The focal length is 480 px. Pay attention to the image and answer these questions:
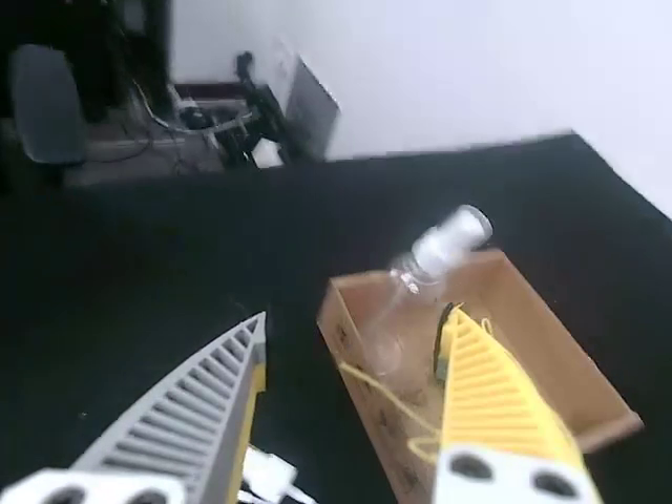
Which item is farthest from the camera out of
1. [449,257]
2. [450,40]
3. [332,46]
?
[332,46]

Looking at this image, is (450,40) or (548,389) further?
(450,40)

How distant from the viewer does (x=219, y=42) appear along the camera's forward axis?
1.53 metres

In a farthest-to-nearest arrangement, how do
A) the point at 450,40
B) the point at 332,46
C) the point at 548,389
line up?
the point at 332,46
the point at 450,40
the point at 548,389

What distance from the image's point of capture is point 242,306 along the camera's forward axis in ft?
1.17

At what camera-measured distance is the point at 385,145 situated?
109.1 cm

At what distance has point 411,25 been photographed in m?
0.94

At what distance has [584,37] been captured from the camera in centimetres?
64.3

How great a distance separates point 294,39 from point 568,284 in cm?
113.9

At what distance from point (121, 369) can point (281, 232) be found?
17.2cm

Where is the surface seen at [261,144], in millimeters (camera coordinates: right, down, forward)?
(-183, -292, 1379)

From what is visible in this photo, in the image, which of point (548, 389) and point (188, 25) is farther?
point (188, 25)

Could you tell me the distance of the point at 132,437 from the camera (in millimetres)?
82

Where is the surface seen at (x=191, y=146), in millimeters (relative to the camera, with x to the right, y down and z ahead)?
(-398, -294, 1422)

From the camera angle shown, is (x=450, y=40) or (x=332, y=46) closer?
(x=450, y=40)

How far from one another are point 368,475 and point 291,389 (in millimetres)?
71

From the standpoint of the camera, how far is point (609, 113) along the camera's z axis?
2.095 ft

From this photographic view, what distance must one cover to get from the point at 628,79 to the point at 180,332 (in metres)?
0.62

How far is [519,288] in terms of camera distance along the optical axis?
0.38 m

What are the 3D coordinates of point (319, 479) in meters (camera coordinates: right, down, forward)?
(-0.003, 0.139, 0.284)

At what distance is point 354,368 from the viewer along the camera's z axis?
307mm

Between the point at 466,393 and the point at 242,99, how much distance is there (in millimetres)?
1594

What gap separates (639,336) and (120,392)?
42.8cm
